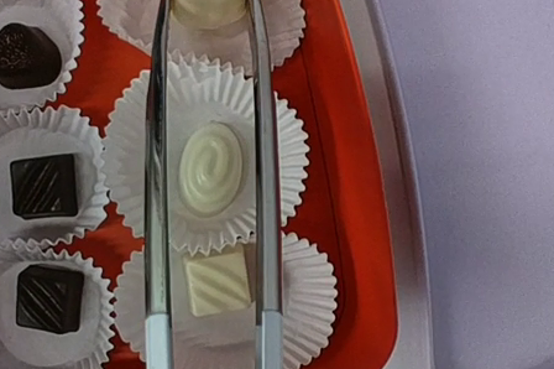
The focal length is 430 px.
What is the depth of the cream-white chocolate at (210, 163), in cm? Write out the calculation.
True size: about 3.8 cm
Edges: (207, 216), (214, 122)
Apparent size = sqrt((214 - 207)^2 + (216 - 122)^2) = 94 px
Depth = focal length * true size / apparent size = 430 * 3.8 / 94 = 17.4 cm
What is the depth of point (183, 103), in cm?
16.9
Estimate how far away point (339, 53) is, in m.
0.136
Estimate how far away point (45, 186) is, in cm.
16.1
